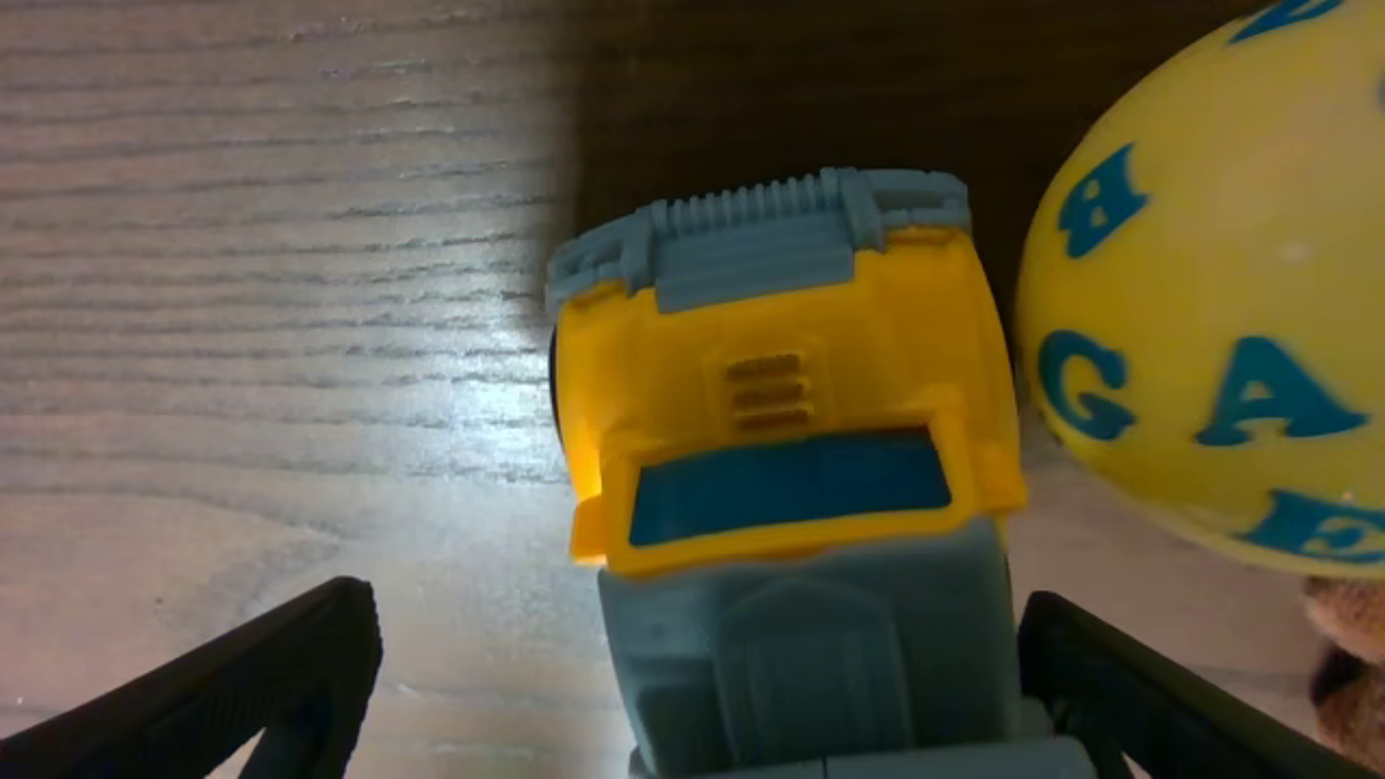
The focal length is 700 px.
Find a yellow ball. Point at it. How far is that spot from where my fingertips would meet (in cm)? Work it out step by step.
Where the fingertips would meet: at (684, 644), depth ≈ 9.5 cm
Yellow ball: at (1204, 271), depth ≈ 6.7 cm
Forward = object depth - fingertip depth = 6.7 - 9.5 = -2.8 cm
Right of the fingertips ≈ 5.0 cm
Down from the fingertips ≈ -4.6 cm
Total distance = √(forward² + right² + down²) = √((-2.8)² + 5.0² + (-4.6)²) = 7.3 cm
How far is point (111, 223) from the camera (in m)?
0.12
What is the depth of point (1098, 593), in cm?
15.0
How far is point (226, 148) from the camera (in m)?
0.11
